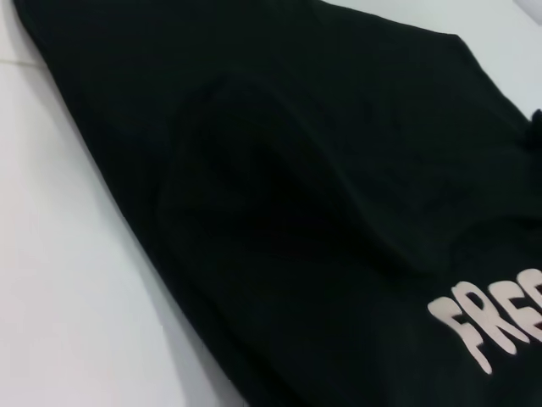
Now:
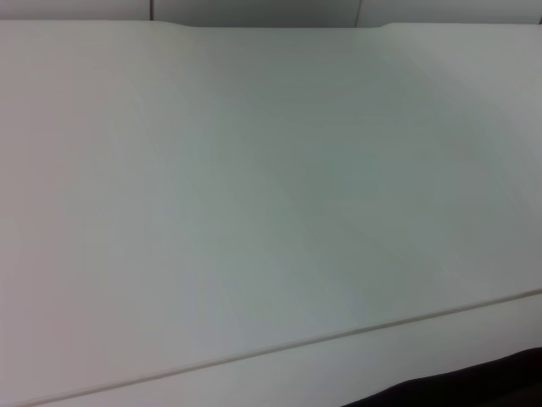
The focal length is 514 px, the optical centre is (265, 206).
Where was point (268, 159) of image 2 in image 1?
out of view
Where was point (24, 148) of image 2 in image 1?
out of view
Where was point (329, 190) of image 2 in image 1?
out of view
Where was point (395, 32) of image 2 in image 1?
out of view
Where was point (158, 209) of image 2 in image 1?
out of view
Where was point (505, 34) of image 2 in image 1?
out of view
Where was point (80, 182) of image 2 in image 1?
out of view
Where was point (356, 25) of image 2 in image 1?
out of view
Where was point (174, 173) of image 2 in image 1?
out of view
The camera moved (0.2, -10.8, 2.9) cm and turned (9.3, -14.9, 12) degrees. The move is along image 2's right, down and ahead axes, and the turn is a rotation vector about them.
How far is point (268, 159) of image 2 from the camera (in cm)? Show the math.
In image 1: out of view, so can't triangulate
Estimated depth ~ 48.7 cm
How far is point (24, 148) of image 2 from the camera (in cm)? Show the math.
In image 1: out of view, so can't triangulate
Estimated depth ~ 45.3 cm
